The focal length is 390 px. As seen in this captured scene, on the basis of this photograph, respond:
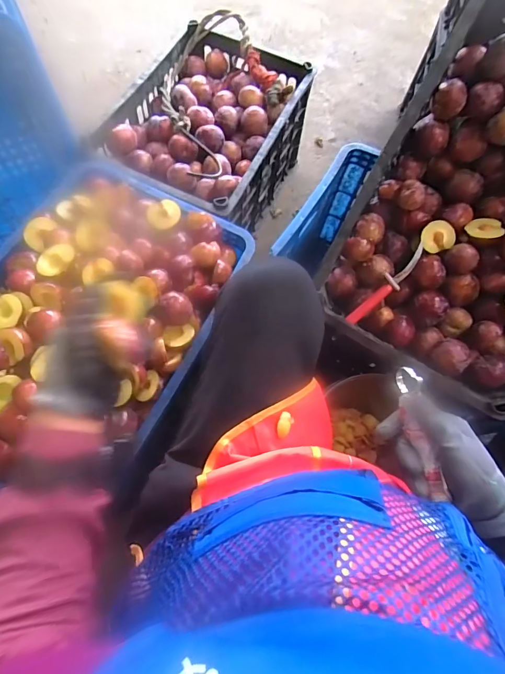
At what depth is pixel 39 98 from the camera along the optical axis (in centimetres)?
66.1

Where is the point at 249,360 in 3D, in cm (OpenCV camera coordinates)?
(-0.4, 3.0, 48.9)

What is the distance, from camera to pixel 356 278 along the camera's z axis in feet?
2.151

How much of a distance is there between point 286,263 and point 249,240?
0.223m

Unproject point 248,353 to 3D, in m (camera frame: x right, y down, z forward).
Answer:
(-0.006, 0.021, 0.488)

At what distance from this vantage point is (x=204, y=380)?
0.492 m

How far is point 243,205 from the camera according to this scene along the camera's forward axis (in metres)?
0.857

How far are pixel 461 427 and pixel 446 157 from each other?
0.471 m

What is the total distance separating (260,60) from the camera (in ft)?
2.959

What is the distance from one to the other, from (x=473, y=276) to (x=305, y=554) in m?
0.530

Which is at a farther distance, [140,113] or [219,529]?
[140,113]

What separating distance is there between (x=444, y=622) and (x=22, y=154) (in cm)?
88.2

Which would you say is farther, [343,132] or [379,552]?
[343,132]

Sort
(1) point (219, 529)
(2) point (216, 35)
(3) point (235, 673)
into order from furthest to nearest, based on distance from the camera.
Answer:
(2) point (216, 35) → (1) point (219, 529) → (3) point (235, 673)

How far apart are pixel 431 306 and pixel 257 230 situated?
60.7 centimetres

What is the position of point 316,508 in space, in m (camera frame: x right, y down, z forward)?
(0.046, 0.126, 0.282)

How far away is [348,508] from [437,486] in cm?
15.4

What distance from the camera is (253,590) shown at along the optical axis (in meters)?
0.238

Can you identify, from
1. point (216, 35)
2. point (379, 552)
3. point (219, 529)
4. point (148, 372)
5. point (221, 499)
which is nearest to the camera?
point (379, 552)

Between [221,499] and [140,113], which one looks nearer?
[221,499]

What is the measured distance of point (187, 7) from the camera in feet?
4.499

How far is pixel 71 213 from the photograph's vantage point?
2.293ft

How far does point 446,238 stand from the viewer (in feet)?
1.962
